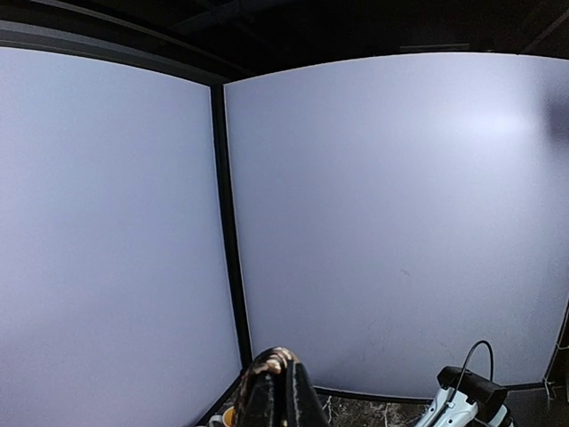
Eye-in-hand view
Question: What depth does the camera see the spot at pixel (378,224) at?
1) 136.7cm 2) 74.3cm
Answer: 2) 74.3cm

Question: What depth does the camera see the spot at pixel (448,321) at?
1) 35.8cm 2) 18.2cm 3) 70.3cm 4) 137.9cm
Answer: 3) 70.3cm

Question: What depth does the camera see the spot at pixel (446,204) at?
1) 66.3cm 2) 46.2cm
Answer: 1) 66.3cm

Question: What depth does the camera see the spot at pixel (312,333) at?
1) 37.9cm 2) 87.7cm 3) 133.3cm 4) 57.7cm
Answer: 2) 87.7cm

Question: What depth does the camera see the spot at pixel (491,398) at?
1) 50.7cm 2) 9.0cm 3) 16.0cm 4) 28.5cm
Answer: 4) 28.5cm

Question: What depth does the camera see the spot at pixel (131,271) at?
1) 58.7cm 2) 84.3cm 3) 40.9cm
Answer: 1) 58.7cm

